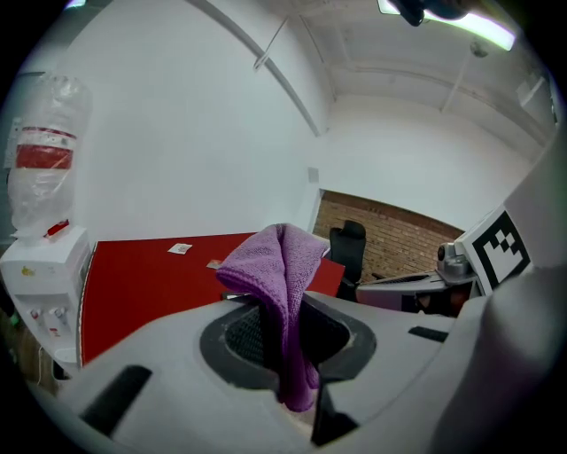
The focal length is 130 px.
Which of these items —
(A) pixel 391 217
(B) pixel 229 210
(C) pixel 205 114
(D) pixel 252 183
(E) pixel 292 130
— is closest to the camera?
(C) pixel 205 114

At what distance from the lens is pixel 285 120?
1.119 m

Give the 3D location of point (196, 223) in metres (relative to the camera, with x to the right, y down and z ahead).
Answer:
(-0.546, -0.017, 0.751)

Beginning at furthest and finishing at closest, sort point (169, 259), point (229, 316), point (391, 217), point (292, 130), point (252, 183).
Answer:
point (391, 217)
point (292, 130)
point (252, 183)
point (169, 259)
point (229, 316)

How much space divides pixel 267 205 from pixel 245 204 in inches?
11.22

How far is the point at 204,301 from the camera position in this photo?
1.107 feet

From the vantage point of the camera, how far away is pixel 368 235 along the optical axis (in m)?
1.765

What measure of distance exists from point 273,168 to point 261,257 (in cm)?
123.6

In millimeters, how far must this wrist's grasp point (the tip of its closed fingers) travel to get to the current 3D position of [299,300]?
21

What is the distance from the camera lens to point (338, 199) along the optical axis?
198.1 cm

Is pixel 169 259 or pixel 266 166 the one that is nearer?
pixel 169 259

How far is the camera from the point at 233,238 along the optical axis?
0.951 meters

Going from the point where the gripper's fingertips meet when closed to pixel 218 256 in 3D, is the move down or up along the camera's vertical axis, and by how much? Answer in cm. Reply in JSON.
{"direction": "down", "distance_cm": 9.8}

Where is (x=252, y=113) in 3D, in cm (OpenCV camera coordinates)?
(-23.0, -84.6, 81.6)

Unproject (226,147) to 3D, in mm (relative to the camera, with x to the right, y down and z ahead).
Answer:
(-373, -516, 761)

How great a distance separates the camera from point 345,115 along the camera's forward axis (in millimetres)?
1725

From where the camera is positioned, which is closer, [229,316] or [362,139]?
[229,316]

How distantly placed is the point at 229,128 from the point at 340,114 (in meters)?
2.091

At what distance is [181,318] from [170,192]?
78.6 cm

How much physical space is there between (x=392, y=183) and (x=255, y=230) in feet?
6.078

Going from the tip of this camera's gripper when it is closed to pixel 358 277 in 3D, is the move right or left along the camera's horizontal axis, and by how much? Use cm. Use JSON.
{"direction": "right", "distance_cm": 88.5}

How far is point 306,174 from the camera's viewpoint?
1.772 metres

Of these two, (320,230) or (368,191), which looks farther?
(320,230)

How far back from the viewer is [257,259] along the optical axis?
0.327ft

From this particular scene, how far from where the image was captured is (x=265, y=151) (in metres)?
1.051

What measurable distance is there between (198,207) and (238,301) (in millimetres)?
832

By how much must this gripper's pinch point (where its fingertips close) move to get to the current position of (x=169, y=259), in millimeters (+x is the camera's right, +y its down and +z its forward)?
(-492, 86, 350)
